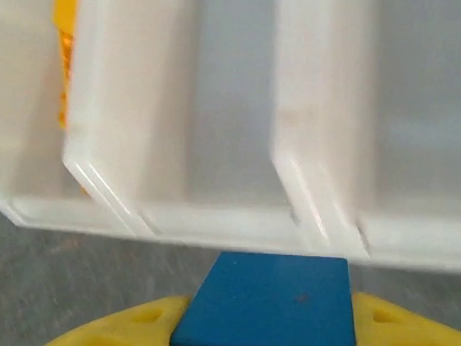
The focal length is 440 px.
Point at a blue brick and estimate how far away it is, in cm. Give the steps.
Location: (266, 320)
Edges: (171, 339), (355, 339)
Size in pixels = 355 - 171 = 184 px
True size ≈ 3.0 cm
Depth = focal length × true size / size in pixels = 440 × 3.0 / 184 = 7.2 cm
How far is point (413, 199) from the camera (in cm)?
21.2
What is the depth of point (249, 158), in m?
0.26
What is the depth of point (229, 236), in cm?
22.1
